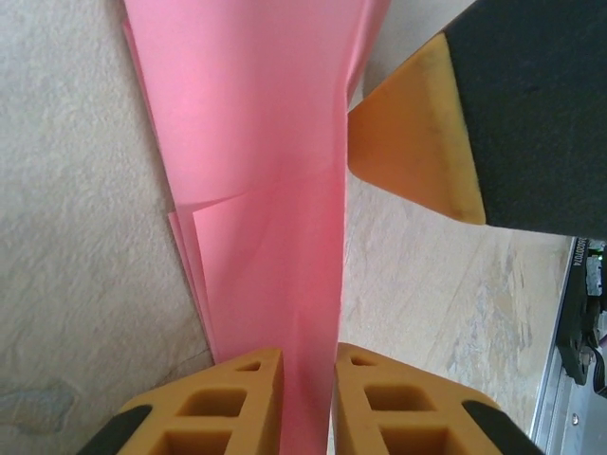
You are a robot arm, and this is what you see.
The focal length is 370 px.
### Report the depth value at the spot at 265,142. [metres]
The depth is 0.095 m.

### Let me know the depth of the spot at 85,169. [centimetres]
Estimated at 7.1 cm.

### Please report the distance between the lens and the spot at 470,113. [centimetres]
Close to 6.3 cm.

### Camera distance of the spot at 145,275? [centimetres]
The depth is 7.8 cm.

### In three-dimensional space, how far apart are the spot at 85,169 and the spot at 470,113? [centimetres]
About 7.2 cm, straight-line.

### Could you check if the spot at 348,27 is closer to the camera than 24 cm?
Yes

